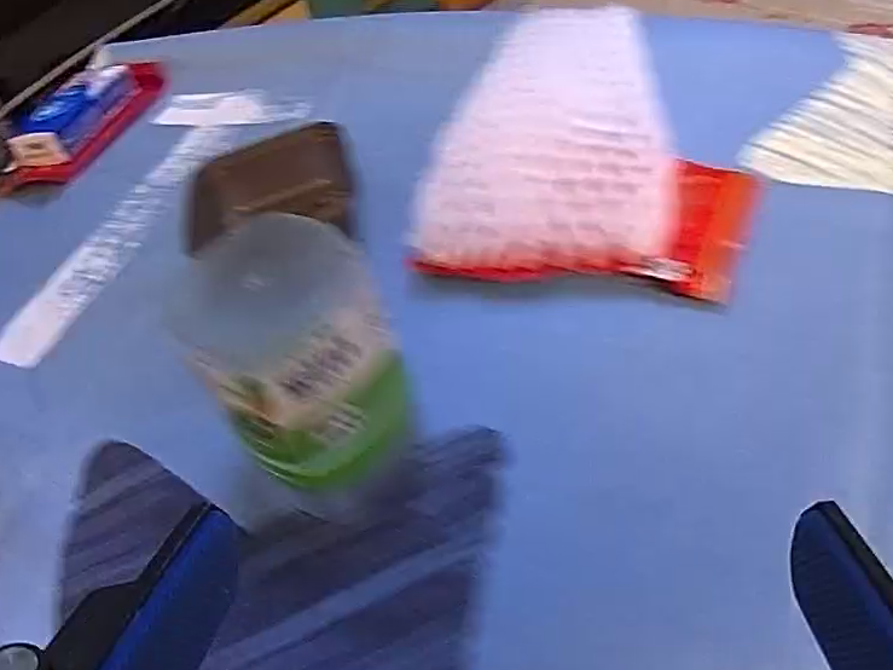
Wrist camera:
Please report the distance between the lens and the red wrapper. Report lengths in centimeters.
Approx. 25.1 centimetres.
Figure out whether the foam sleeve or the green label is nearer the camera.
The green label.
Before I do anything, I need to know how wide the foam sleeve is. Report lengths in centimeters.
Approx. 8.9 centimetres.
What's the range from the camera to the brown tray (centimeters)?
Approx. 29.1 centimetres.
